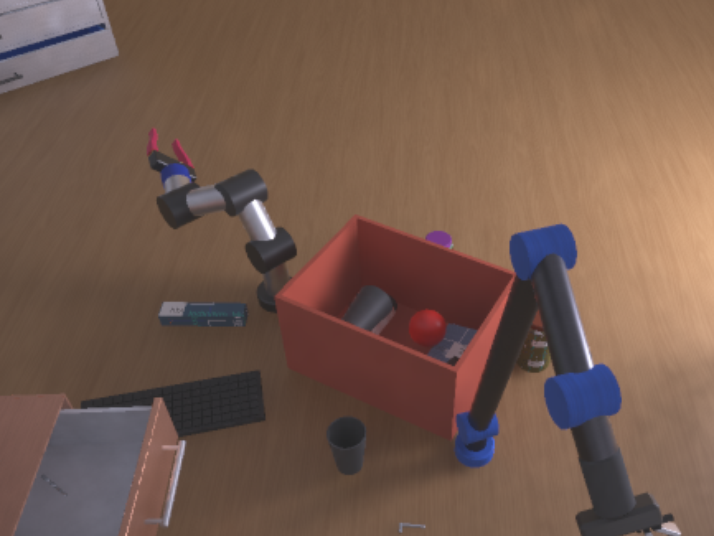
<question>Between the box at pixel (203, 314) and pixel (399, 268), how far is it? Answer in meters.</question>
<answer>0.46 m</answer>
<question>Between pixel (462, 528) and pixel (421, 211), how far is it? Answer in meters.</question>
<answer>0.94 m</answer>
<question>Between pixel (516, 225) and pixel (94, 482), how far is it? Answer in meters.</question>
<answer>1.20 m</answer>
